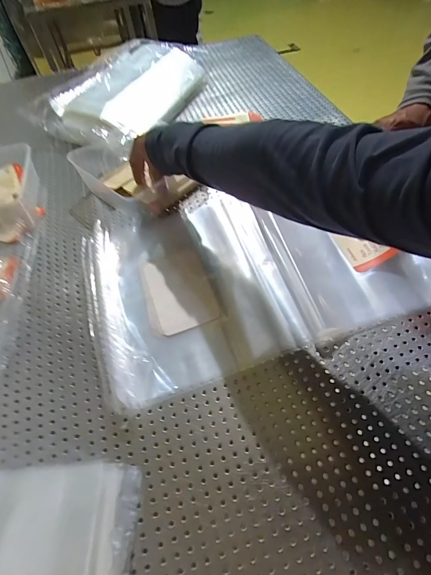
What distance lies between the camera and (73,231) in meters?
0.554

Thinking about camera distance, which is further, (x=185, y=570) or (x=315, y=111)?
(x=315, y=111)

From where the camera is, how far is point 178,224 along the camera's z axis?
0.540 m

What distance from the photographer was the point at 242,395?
383mm

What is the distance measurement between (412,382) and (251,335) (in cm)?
20.7

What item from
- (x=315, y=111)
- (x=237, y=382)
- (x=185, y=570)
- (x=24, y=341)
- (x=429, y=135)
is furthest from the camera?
(x=315, y=111)

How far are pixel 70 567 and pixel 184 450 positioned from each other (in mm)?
140

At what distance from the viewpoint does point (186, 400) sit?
0.384 meters

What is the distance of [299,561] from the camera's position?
0.289 meters

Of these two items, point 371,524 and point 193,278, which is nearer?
point 371,524

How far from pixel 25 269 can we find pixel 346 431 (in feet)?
1.695

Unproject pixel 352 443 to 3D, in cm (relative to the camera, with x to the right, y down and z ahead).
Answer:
(15.6, 17.7, 33.9)

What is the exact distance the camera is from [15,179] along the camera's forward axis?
605 mm

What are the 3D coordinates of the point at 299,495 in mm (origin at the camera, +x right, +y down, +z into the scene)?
(89, 220, 318)

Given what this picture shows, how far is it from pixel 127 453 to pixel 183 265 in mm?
268

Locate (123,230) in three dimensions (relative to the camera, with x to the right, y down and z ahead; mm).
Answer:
(-161, -99, 555)

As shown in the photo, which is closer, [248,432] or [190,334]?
[248,432]

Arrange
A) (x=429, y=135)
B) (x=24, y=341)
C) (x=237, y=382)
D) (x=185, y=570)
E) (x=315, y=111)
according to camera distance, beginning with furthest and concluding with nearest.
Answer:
(x=315, y=111)
(x=24, y=341)
(x=237, y=382)
(x=185, y=570)
(x=429, y=135)

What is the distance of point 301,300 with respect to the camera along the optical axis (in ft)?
1.460

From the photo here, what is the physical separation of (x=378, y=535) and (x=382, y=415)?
11.8 centimetres

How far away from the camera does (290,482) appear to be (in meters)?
0.325

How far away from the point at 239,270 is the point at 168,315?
131mm

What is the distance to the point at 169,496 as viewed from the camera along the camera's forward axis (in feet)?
1.083
